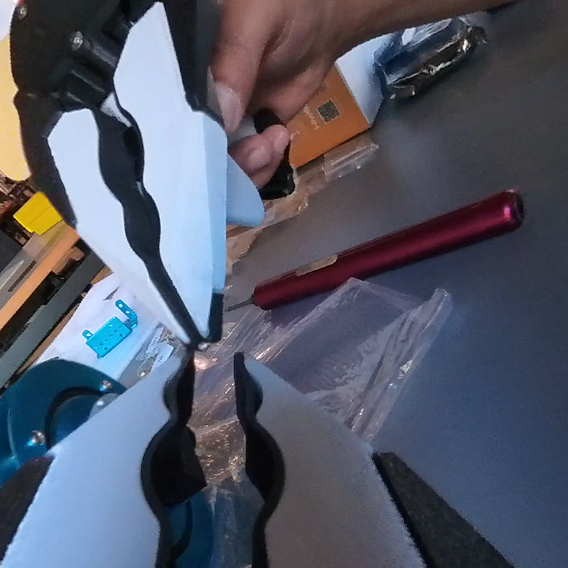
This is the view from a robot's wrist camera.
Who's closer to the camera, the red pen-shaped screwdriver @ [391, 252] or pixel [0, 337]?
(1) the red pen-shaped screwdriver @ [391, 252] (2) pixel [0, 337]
1
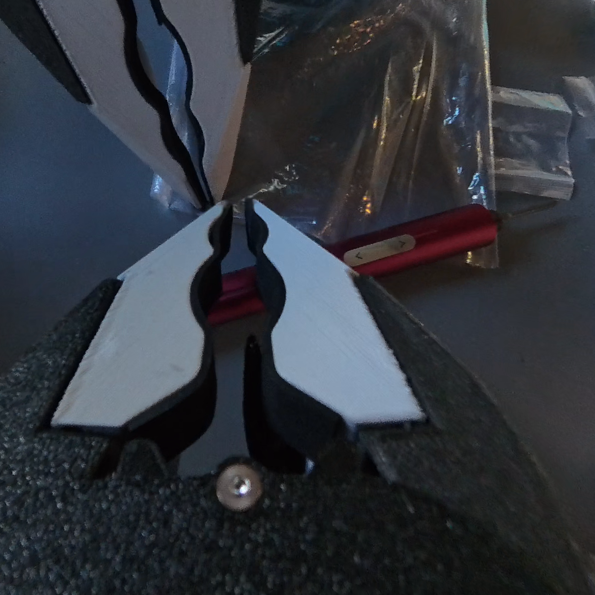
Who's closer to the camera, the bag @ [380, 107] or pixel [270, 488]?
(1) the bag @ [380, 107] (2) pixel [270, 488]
2
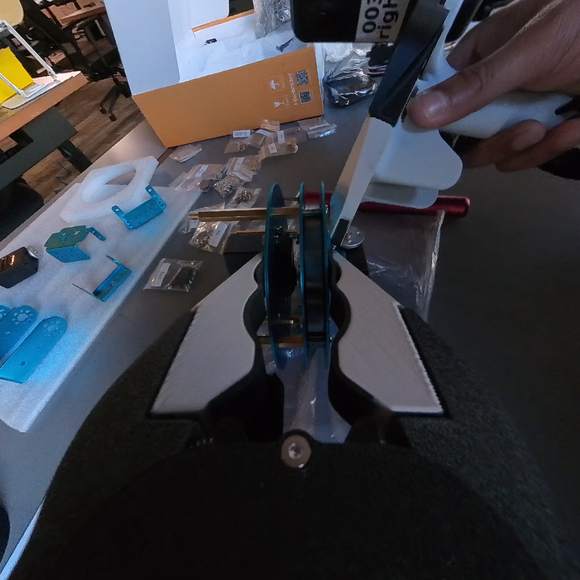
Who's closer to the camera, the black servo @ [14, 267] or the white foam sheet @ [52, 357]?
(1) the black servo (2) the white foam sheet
2
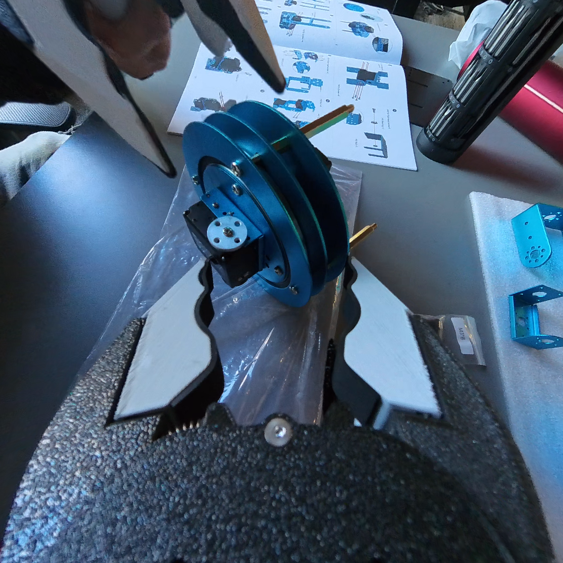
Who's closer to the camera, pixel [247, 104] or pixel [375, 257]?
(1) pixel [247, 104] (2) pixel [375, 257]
1
